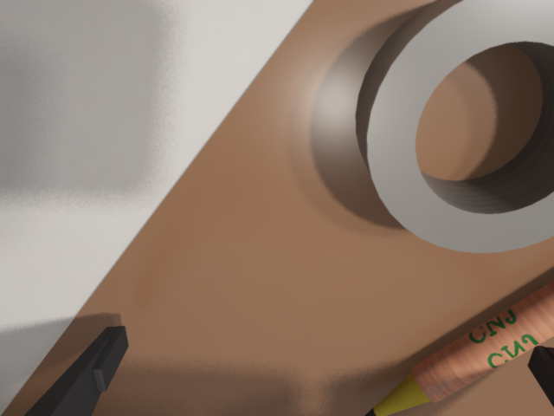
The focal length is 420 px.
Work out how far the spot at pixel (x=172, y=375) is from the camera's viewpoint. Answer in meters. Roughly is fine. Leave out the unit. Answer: 0.13
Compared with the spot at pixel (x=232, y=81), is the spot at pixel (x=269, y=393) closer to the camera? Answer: no
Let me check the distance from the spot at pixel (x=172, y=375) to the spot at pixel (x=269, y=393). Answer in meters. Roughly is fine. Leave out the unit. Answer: 0.03
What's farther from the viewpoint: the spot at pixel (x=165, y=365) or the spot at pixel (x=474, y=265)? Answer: spot at pixel (x=165, y=365)
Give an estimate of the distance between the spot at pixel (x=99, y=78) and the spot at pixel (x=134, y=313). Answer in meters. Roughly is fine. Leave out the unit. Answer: 0.07
